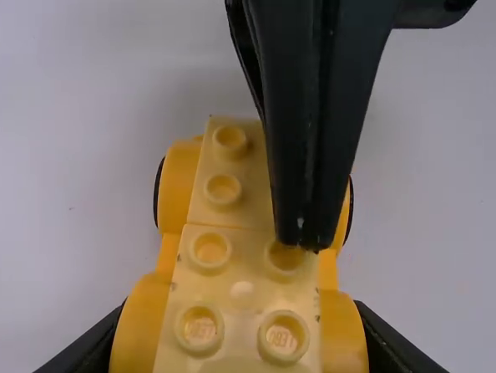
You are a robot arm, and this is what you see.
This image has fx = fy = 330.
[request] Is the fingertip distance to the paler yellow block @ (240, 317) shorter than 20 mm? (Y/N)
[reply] N.
